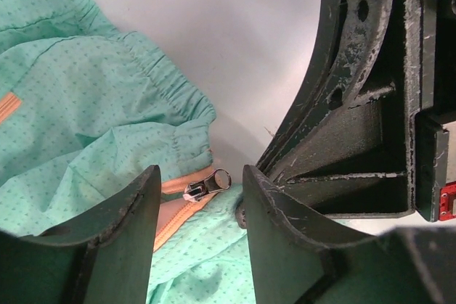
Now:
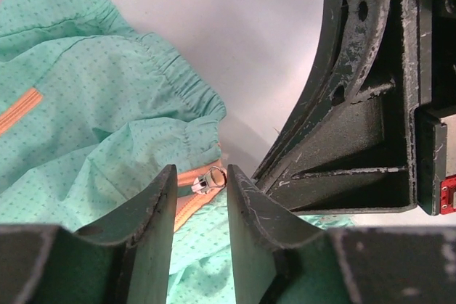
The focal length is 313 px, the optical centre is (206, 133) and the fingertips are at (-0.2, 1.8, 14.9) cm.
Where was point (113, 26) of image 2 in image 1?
[94, 24]
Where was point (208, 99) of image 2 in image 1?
[195, 102]
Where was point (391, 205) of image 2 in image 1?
[389, 211]
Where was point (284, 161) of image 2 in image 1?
[279, 165]
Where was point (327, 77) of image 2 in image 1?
[324, 79]
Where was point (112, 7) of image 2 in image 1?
[92, 4]
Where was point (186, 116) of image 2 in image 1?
[173, 120]
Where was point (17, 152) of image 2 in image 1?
out of view
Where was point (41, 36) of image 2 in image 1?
[16, 37]
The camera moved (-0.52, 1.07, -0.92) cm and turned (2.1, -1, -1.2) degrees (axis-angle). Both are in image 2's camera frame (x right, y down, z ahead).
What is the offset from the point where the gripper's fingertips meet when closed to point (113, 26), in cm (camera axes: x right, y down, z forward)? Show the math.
Same point in image 1: (94, 24)
Lens distortion: small
Without the rotation = (94, 24) rotated by (-2.1, 1, 1.2) degrees = (104, 35)
Disparity in x = 104 - 113 = -9 px, too small to triangulate
Depth by eye ≈ 25.7 cm
Right of the camera = (x - centre x) · depth / focal length = (113 - 206) · 25.7 / 313 = -7.6 cm
Down from the camera = (y - centre y) · depth / focal length = (26 - 133) · 25.7 / 313 = -8.8 cm
From the fingertips = (right, down, depth) - fingertips = (-7.6, -8.8, 25.7) - (-0.2, 1.8, 14.9) = (-7.4, -10.6, 10.8) cm
If I closed now, would that point be between the fingertips? no
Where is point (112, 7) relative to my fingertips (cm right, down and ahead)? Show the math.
Same point in image 1: (92, 4)
Lens distortion: small
Without the rotation = (92, 4) rotated by (-2.1, 1, 1.2) degrees = (102, 16)
Disparity in x = 102 - 112 = -10 px
Pixels from centre = 102 - 206 = -104 px
Depth = (focal length · move right - pixels from centre · move ahead) / disparity = (313 · (-0.52) - (-104) · (-0.92)) / (-10) = (-162.76 - 95.68) / (-10) = -258.44 / (-10) = 25.8 cm
Right of the camera = (x - centre x) · depth / focal length = (112 - 206) · 25.8 / 313 = -7.7 cm
Down from the camera = (y - centre y) · depth / focal length = (7 - 133) · 25.8 / 313 = -10.4 cm
From the fingertips = (right, down, depth) - fingertips = (-7.7, -10.4, 25.8) - (-0.2, 1.8, 14.9) = (-7.5, -12.2, 10.9) cm
If I closed now, would that point be between the fingertips? no
